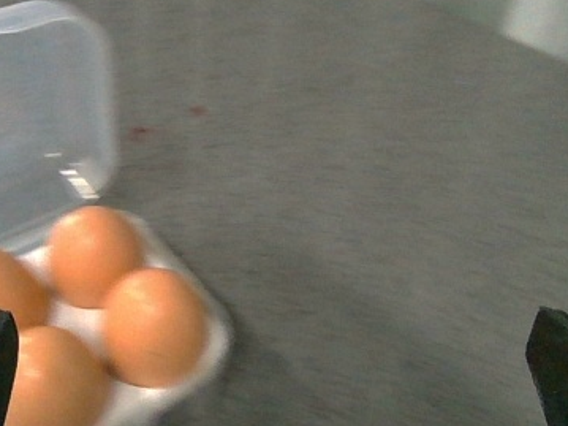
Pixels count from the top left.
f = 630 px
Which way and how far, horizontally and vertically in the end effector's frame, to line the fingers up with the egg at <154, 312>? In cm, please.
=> left: 2.9 cm, down: 8.3 cm
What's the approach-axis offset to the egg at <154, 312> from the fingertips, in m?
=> 0.098 m
